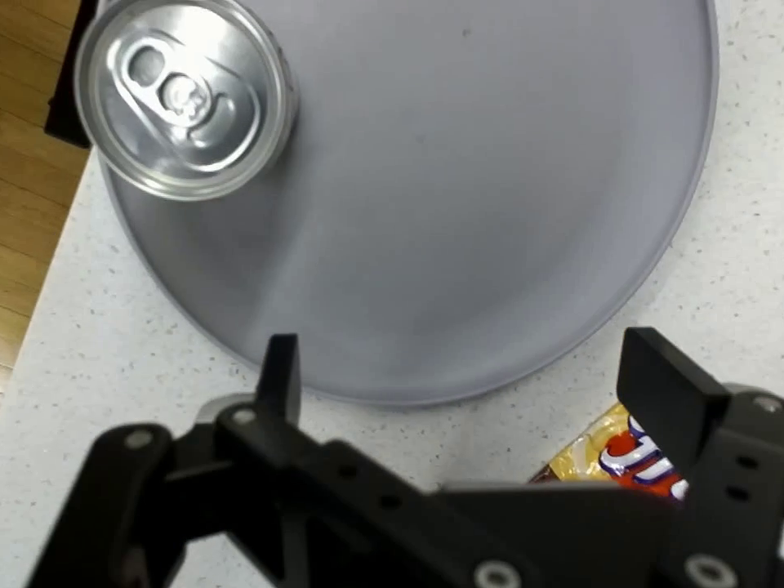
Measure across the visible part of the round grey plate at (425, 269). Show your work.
Actual size ≈ 25.7 cm
Edge pixels: (113, 202), (688, 202)
Apparent size = 688 - 113 = 575 px
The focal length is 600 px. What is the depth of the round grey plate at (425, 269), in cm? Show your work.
Depth = focal length · actual size / apparent size = 600 · 25.7 / 575 = 26.8 cm
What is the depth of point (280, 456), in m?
0.10
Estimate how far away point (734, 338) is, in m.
0.32
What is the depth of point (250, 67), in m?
0.16
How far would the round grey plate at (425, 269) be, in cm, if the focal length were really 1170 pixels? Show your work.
Depth = focal length · actual size / apparent size = 1170 · 25.7 / 575 = 52.3 cm
